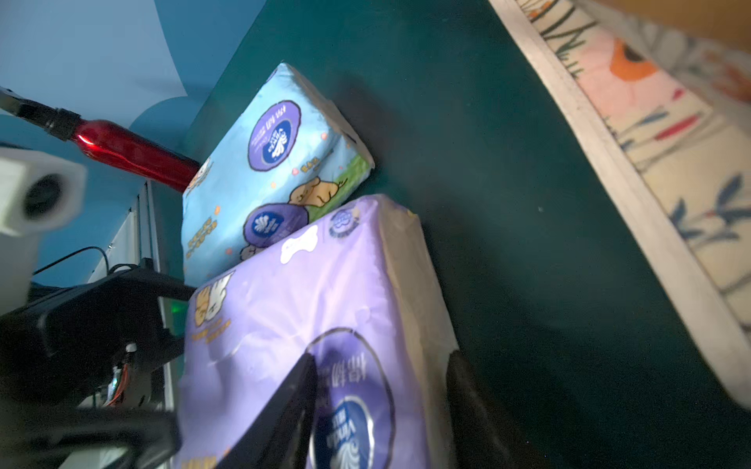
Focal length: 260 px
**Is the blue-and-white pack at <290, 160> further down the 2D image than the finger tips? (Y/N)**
N.

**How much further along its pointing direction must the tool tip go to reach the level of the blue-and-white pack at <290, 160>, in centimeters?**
8.9 cm.

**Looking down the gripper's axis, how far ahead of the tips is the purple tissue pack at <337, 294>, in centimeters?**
1.1 cm.

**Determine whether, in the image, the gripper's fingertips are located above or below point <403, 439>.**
Above.

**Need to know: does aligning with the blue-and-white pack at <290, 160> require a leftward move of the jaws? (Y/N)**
Y.

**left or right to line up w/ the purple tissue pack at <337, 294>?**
Left.

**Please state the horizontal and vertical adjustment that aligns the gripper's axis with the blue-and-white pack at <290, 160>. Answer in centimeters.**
4.9 cm left, then 5.2 cm up.

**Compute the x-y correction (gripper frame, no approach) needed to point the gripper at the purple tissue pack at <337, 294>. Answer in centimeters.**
1.4 cm left, then 2.6 cm up.

